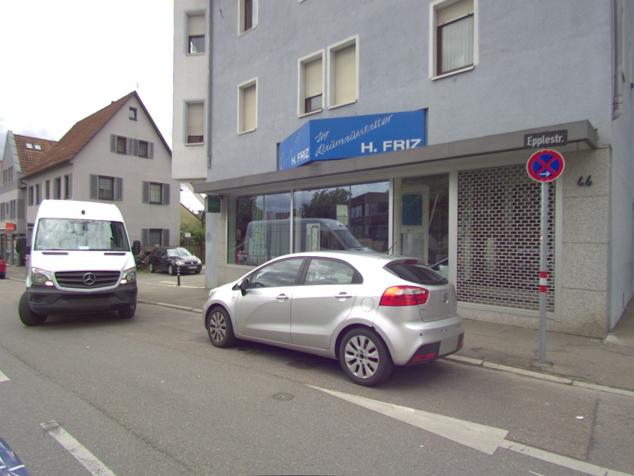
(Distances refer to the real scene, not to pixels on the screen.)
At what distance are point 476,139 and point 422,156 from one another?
1262 millimetres

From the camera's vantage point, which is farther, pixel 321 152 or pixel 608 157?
pixel 321 152

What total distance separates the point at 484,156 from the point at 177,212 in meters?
24.8

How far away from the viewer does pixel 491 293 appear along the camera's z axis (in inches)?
294

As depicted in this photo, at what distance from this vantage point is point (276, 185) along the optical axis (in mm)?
10523

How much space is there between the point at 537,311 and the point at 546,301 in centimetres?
54

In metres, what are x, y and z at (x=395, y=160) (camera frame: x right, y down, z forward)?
(1.51, -1.45, 7.72)

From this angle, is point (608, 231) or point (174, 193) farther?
point (174, 193)

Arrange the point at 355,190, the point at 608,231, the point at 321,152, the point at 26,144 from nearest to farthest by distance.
the point at 608,231, the point at 321,152, the point at 355,190, the point at 26,144

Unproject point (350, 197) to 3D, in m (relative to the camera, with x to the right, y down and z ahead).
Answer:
(1.18, -1.42, 14.29)

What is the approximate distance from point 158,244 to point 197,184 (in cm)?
1410

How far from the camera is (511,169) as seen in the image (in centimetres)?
726

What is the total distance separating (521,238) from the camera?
23.4ft

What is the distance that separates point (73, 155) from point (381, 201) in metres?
19.6

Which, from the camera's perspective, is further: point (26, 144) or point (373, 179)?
point (26, 144)

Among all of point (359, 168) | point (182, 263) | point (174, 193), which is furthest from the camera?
point (174, 193)

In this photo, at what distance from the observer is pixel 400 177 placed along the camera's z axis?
8.75 m

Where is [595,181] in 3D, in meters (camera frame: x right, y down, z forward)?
(4.36, -0.87, 6.43)

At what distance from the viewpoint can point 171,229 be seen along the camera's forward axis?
91.5ft

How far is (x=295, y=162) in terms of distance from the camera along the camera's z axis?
9786mm

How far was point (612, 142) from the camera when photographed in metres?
6.38

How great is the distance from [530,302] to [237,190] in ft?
25.8

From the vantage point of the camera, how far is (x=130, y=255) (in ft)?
27.2
